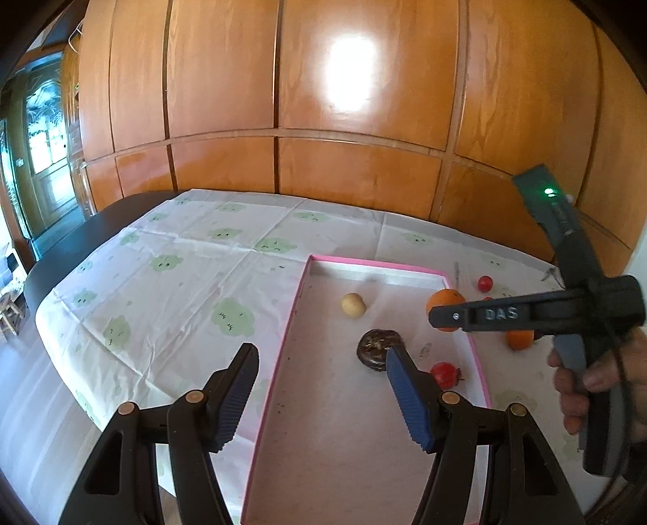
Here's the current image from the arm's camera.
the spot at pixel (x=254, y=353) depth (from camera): 11 centimetres
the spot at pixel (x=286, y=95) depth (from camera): 43 centimetres
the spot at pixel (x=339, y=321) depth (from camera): 27 centimetres
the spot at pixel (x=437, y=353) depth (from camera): 24 centimetres
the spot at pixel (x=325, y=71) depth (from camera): 38 centimetres
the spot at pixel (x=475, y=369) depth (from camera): 20 centimetres
